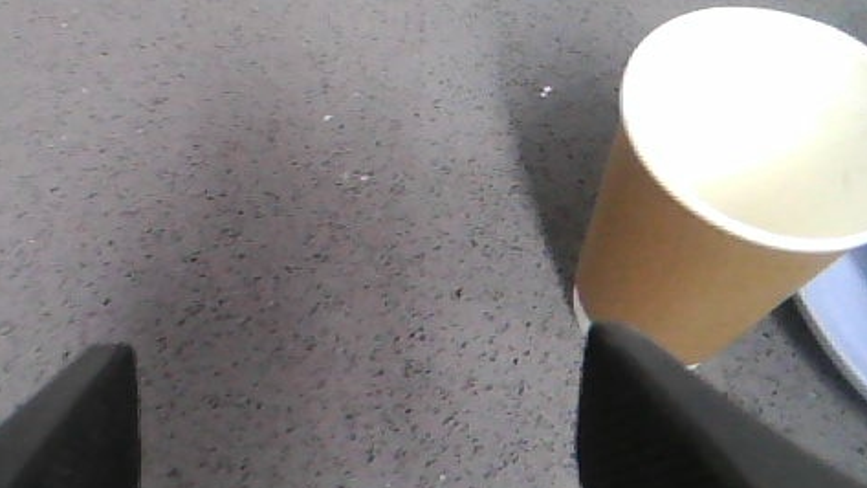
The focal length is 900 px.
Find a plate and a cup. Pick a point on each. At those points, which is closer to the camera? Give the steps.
Plate: pixel (862, 305), depth ~ 36.0 cm
Cup: pixel (772, 147), depth ~ 31.1 cm
Depths: 31.1 < 36.0
Closer to the camera: cup
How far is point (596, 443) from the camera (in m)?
0.111
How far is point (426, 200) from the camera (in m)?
0.401
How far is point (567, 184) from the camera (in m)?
0.407
